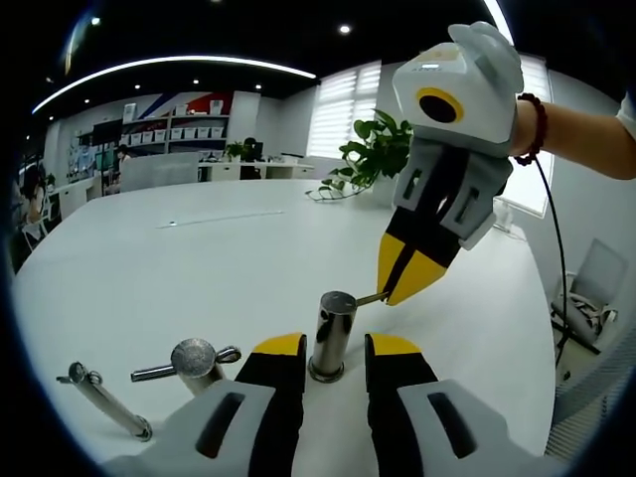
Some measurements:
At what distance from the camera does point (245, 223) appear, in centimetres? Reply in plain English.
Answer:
Point (245, 223) appears at a camera distance of 38.1 cm.
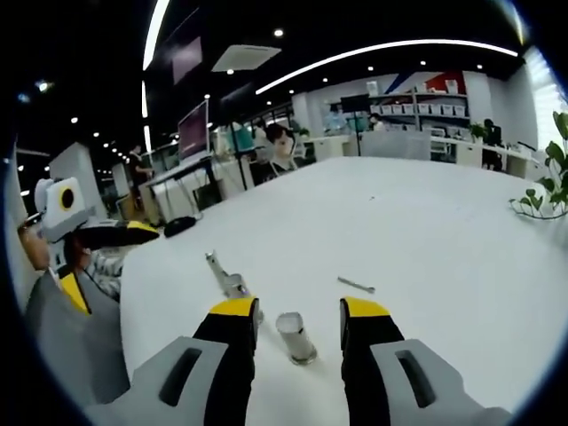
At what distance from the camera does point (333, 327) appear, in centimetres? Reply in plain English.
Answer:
Point (333, 327) appears at a camera distance of 16.5 cm.
